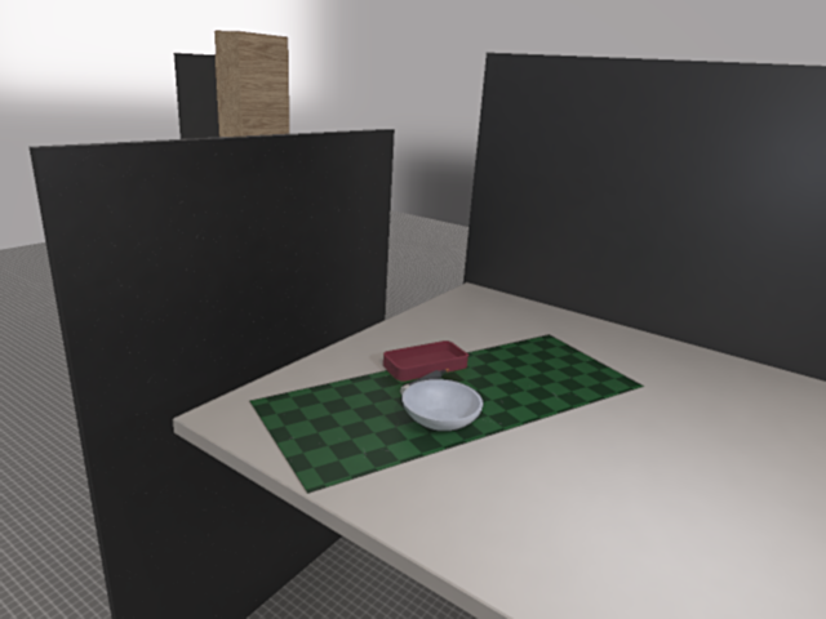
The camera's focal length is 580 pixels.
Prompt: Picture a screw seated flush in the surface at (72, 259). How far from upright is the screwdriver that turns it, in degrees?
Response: 90 deg

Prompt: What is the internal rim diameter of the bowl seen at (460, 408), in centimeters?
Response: 11.7 centimetres

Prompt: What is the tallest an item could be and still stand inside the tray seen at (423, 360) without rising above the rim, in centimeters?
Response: 2.0 centimetres

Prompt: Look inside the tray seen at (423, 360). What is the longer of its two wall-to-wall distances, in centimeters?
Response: 14.1 centimetres

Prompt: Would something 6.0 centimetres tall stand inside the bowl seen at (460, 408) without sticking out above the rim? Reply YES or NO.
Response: NO

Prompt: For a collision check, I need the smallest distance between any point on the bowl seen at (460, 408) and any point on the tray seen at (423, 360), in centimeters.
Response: 7.4 centimetres

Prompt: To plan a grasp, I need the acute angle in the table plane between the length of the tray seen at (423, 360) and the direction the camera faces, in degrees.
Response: 59 deg

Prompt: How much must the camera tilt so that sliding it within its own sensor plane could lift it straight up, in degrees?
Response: 22 deg

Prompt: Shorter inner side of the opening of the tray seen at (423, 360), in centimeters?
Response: 6.8 centimetres

